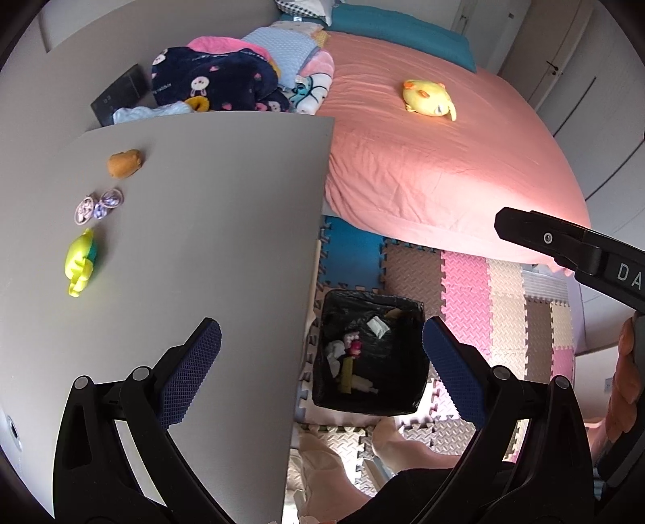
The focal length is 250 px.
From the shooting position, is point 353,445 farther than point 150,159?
Yes

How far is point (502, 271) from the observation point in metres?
1.062

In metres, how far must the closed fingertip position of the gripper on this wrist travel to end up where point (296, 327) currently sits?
0.058

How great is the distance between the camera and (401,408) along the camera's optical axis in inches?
24.06

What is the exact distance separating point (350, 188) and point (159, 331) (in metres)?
0.703

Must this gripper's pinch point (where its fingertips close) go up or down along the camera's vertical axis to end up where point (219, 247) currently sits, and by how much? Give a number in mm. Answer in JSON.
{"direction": "up", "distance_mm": 43}

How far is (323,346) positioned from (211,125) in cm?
66.4

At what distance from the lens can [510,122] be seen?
0.901 m

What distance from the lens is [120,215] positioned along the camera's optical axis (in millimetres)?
202

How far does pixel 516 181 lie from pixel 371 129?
1.954ft

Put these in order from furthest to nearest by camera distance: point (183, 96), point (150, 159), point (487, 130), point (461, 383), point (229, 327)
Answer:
point (487, 130)
point (183, 96)
point (150, 159)
point (229, 327)
point (461, 383)

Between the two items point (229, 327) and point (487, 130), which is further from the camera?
point (487, 130)

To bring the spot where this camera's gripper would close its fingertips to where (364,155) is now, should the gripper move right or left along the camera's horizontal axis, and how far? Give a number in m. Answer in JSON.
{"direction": "right", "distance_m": 0.118}

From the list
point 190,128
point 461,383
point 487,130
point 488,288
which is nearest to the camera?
point 461,383

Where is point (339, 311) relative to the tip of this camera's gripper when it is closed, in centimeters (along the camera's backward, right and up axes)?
(-62.1, 4.8, -13.4)

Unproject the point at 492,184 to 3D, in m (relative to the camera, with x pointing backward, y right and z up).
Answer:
(-0.693, 0.582, 0.250)

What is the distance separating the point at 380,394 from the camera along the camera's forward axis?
77.2cm

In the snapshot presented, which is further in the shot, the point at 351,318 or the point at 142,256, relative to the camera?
the point at 351,318

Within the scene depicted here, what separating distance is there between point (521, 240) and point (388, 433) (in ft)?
2.817

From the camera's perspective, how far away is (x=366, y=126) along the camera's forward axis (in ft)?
2.270

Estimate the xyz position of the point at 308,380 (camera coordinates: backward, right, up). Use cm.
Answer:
(-81.4, -5.4, -44.3)

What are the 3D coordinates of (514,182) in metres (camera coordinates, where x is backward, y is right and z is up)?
(-0.701, 0.713, 0.277)

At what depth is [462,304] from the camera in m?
0.972

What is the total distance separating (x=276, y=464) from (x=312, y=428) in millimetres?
746

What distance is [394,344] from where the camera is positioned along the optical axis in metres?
0.854

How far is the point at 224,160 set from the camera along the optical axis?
0.782 ft

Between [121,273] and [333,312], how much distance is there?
615 mm
